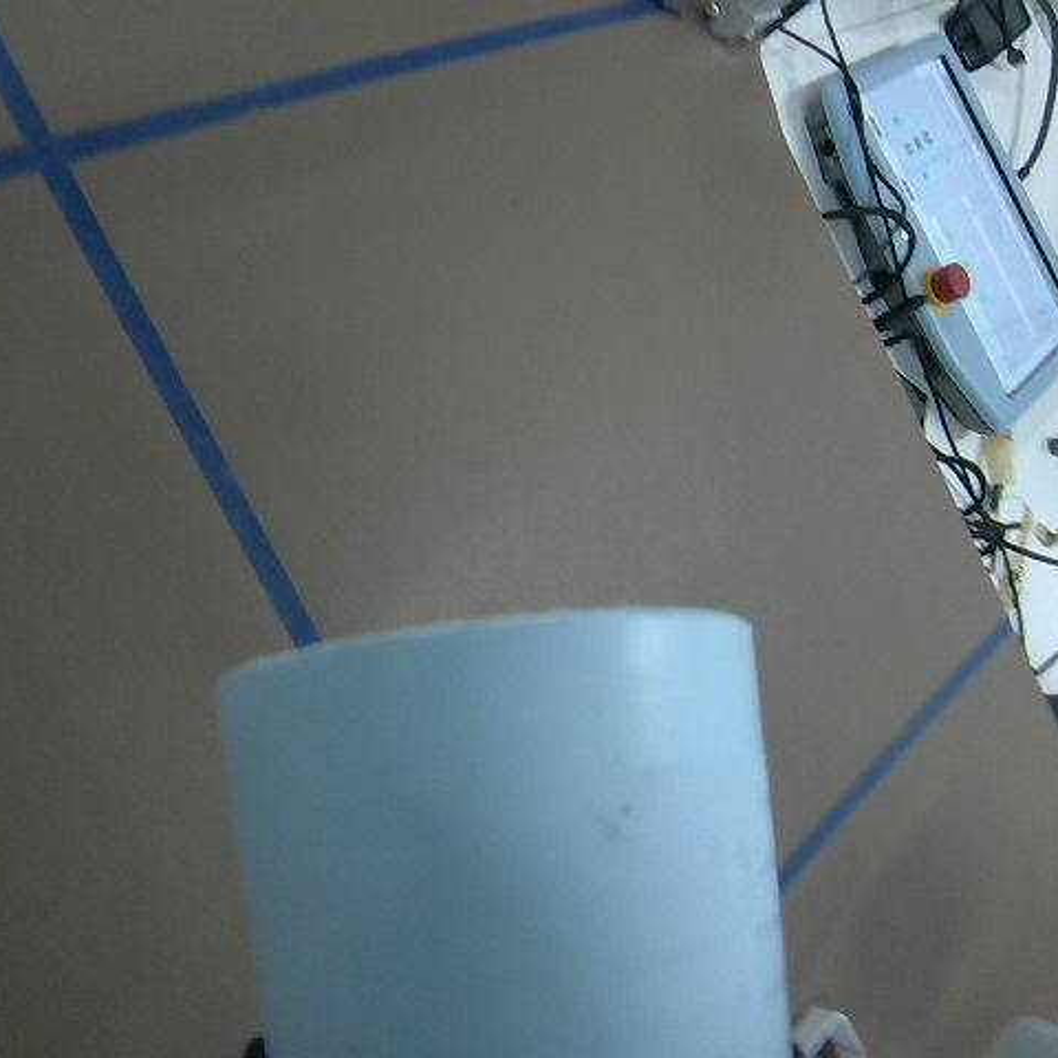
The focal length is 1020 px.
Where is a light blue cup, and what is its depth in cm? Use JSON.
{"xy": [508, 847], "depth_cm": 8.9}
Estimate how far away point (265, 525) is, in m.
0.353
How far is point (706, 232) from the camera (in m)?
0.514
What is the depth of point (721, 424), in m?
0.491
